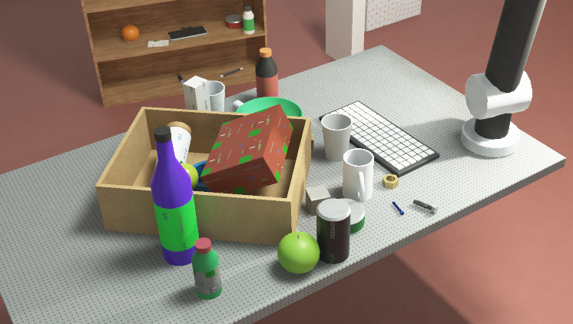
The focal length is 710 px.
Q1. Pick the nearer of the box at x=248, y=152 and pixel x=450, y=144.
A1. box at x=248, y=152

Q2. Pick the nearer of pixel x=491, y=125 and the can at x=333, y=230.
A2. can at x=333, y=230

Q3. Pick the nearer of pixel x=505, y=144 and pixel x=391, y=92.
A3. pixel x=505, y=144

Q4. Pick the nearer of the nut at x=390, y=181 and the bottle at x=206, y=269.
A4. bottle

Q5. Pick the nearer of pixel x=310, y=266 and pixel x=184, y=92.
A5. pixel x=310, y=266

